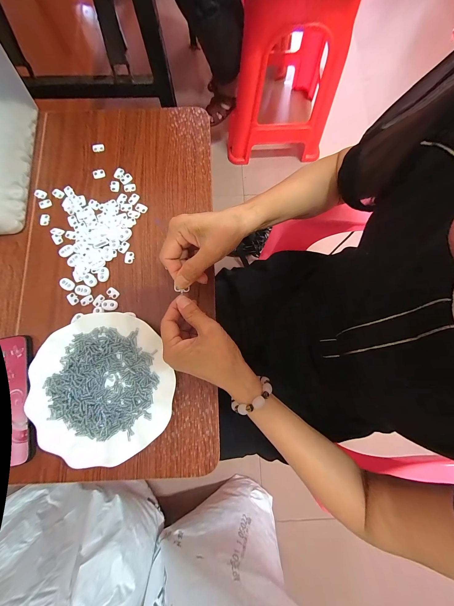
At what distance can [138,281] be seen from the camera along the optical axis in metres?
0.342

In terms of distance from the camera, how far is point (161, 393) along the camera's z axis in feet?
0.970

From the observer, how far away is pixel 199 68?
1.207 meters

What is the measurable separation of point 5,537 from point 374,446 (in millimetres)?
689

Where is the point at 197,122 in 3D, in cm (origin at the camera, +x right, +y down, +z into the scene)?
(-5.2, -32.3, 40.1)

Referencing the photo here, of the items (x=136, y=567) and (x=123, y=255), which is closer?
(x=123, y=255)

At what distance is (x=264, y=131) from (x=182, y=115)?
58.5 centimetres

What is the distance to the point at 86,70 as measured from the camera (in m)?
1.067

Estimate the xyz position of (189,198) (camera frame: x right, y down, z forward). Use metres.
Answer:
(-0.062, -0.171, 0.367)

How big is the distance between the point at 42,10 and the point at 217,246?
6.055 feet

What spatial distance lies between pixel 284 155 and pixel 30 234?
3.360 feet

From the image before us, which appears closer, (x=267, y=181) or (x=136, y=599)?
(x=136, y=599)

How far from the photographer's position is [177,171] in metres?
0.378

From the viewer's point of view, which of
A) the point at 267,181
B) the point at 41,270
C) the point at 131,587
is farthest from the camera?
the point at 267,181

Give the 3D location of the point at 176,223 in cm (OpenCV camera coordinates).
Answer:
(-5.7, -8.9, 25.2)

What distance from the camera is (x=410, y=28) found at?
1460mm

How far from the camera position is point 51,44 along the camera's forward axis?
121.5cm

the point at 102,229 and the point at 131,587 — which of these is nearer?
the point at 102,229

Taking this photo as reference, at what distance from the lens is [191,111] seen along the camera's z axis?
40.0 cm

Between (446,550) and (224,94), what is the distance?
1.147 meters

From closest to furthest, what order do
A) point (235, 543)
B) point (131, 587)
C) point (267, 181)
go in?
point (131, 587), point (235, 543), point (267, 181)

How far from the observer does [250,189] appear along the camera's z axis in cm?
95.3

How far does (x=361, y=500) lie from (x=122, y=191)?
52.1cm
